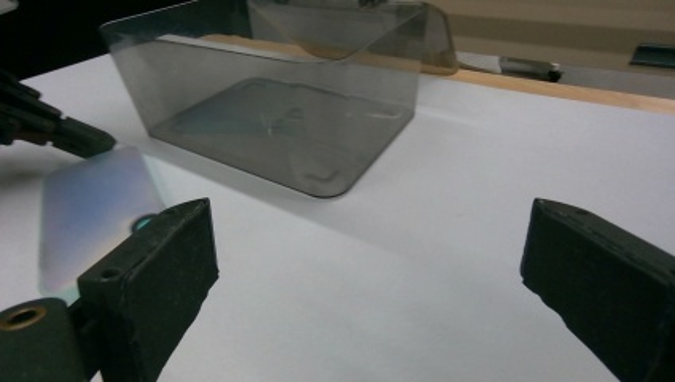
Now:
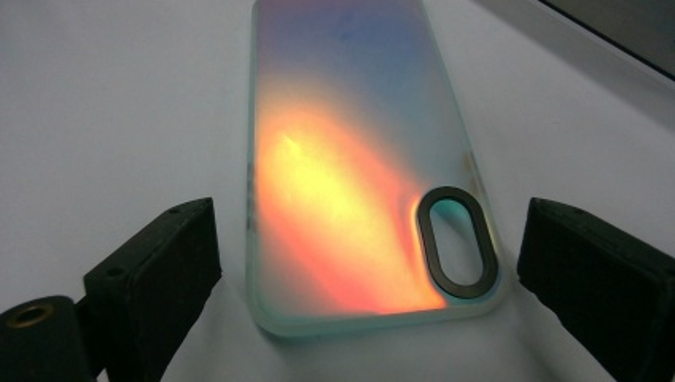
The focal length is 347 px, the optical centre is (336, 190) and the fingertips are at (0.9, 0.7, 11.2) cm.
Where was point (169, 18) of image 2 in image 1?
out of view
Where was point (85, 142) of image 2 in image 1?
out of view
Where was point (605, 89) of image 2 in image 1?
[271, 203]
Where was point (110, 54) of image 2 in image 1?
out of view
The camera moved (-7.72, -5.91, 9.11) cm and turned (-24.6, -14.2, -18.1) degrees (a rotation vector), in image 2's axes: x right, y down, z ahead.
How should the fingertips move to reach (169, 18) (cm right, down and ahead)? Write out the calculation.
In image 1: out of view, so can't triangulate
Estimated depth ≈ 16.5 cm
Right of the camera = (x − centre x) × depth ÷ focal length = (169 − 336) × 16.5 ÷ 347 = -7.9 cm
Down from the camera = (y − centre y) × depth ÷ focal length = (18 − 190) × 16.5 ÷ 347 = -8.2 cm
Offset = (right, down, depth) − fingertips = (-7.9, -8.2, 16.5) − (0.9, 0.7, 11.2) = (-8.8, -8.9, 5.3) cm
Between the fingers? no
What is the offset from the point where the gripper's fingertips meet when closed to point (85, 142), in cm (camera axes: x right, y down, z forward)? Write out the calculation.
In image 1: out of view, so can't triangulate
Estimated depth ≈ 13.3 cm
Right of the camera = (x − centre x) × depth ÷ focal length = (85 − 336) × 13.3 ÷ 347 = -9.6 cm
Down from the camera = (y − centre y) × depth ÷ focal length = (142 − 190) × 13.3 ÷ 347 = -1.8 cm
Offset = (right, down, depth) − fingertips = (-9.6, -1.8, 13.3) − (0.9, 0.7, 11.2) = (-10.5, -2.5, 2.1) cm
Between the fingers? no
